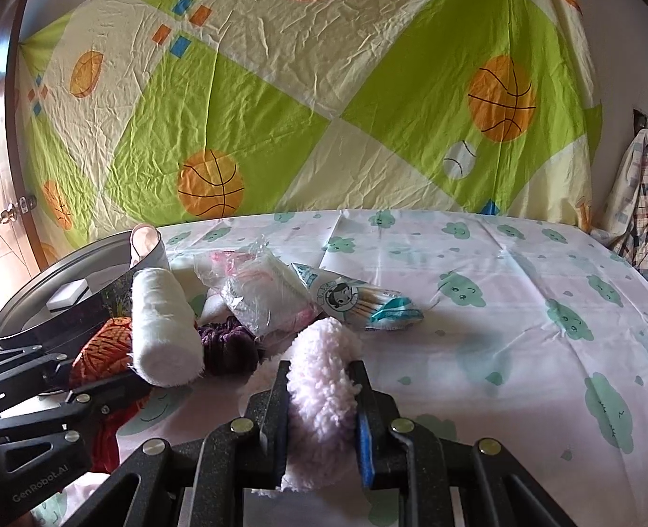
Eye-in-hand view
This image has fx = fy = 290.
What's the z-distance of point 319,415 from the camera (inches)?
3.3 in
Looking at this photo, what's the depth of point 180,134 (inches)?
18.4 in
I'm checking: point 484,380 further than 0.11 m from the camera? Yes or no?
Yes
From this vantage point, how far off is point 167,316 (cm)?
12.9 cm
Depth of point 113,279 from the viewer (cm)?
36.4 cm
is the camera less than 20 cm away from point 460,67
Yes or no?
No
